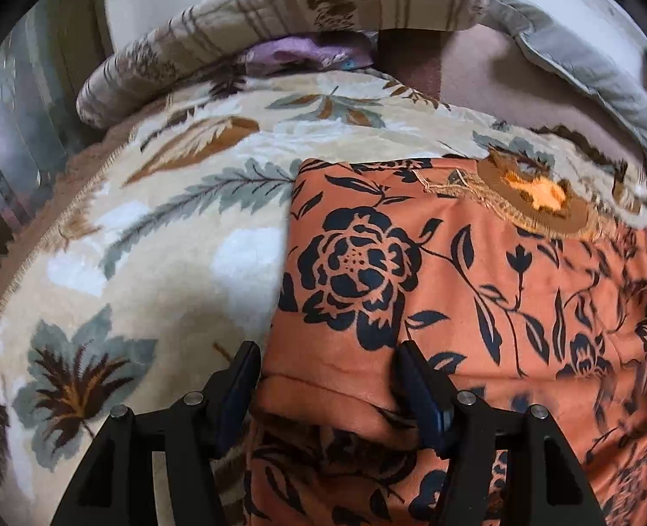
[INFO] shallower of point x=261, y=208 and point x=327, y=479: point x=327, y=479
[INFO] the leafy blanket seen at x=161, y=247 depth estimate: 17.1 cm
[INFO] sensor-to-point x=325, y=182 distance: 17.2 cm
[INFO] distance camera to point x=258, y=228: 17.8 cm
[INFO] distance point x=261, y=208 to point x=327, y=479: 17.2 cm
